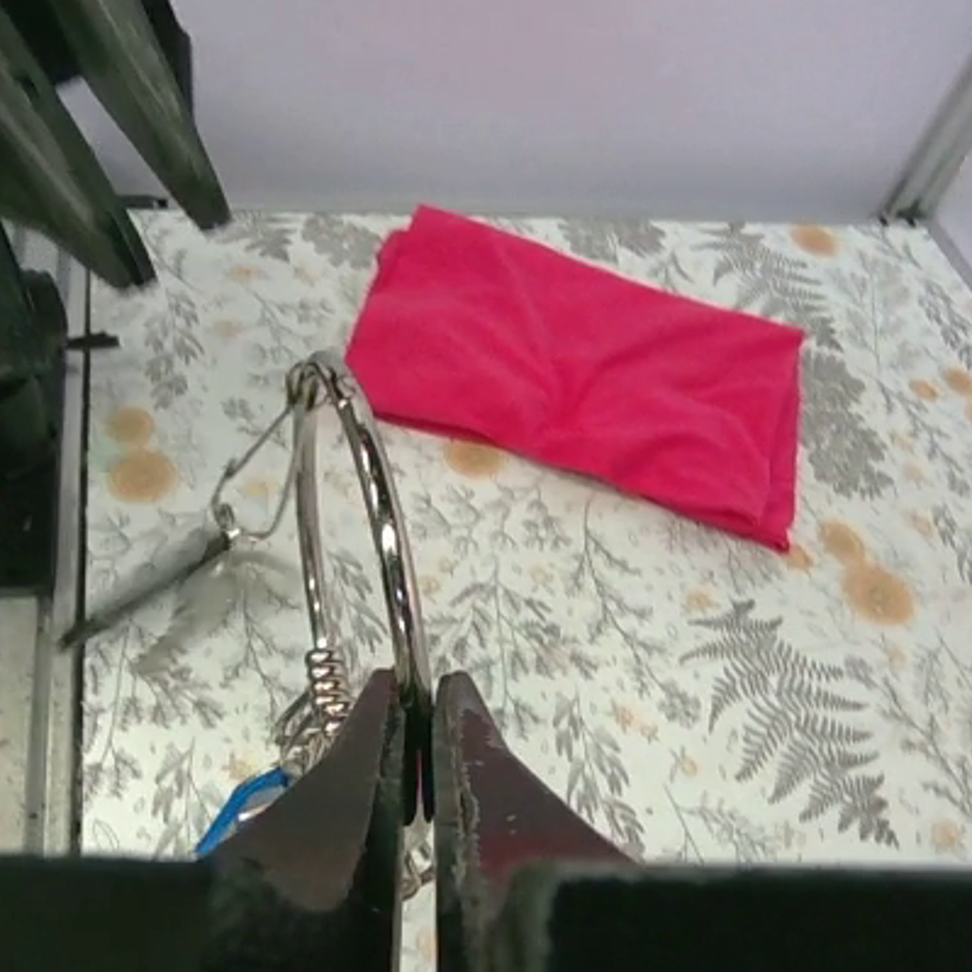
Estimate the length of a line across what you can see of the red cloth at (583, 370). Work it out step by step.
Real span ≈ 29.9 cm
Edge pixels: (369, 300), (795, 441)
Span in the image = sqrt((795 - 369)^2 + (441 - 300)^2) = 449 px
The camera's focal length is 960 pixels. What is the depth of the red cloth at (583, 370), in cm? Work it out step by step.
Distance = focal length * real span / span in the image = 960 * 29.9 / 449 = 63.9 cm
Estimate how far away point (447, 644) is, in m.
0.520
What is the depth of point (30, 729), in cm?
45.8
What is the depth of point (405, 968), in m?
0.080
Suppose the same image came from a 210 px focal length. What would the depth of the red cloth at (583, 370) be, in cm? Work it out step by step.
Distance = focal length * real span / span in the image = 210 * 29.9 / 449 = 14.0 cm
